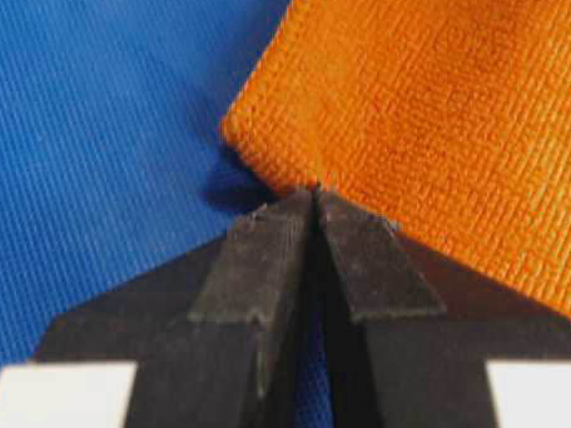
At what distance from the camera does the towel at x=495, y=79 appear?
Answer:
It's roughly 15.9 cm from the lens.
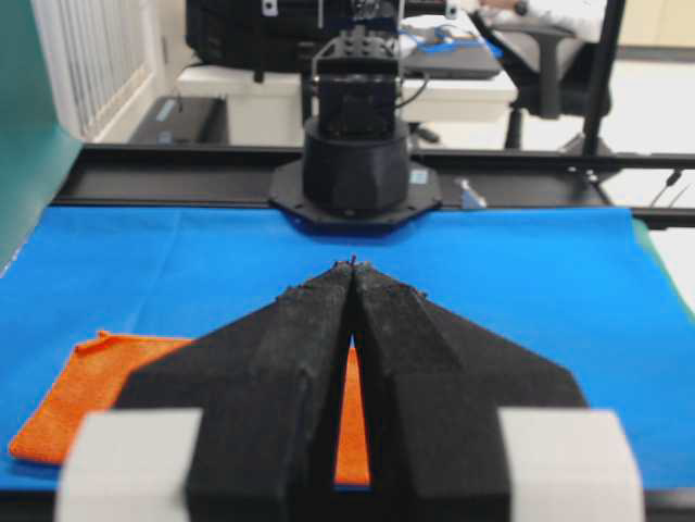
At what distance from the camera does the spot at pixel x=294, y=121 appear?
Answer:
It's roughly 147.4 cm from the lens.
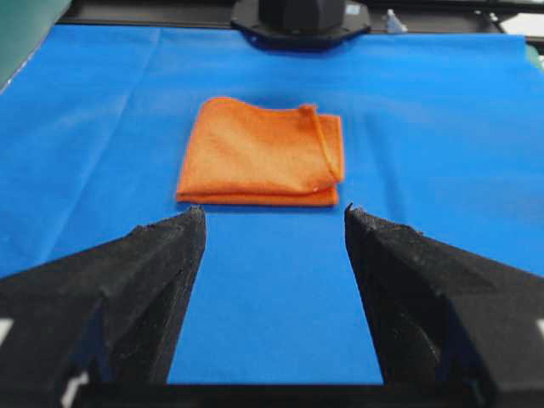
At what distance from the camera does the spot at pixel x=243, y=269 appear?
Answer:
It's roughly 42.5 cm from the lens.
